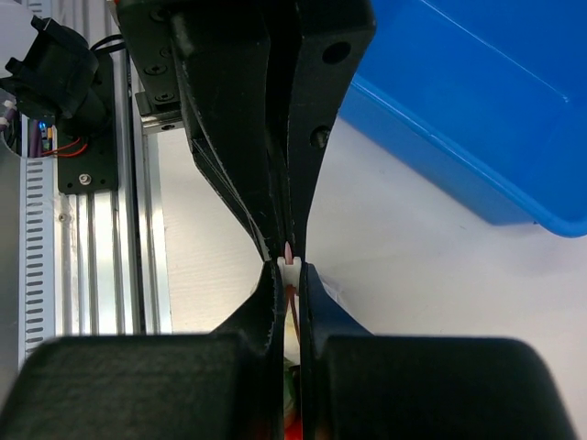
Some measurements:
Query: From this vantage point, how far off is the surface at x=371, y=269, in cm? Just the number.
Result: 46.4
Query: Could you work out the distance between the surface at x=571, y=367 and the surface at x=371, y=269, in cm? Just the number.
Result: 28.9
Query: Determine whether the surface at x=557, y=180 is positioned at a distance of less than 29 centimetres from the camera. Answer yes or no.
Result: No.
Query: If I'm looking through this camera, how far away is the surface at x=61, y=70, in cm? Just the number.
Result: 34.6
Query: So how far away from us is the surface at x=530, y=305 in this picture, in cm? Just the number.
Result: 47.2
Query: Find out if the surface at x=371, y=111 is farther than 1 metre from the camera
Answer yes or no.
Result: No.
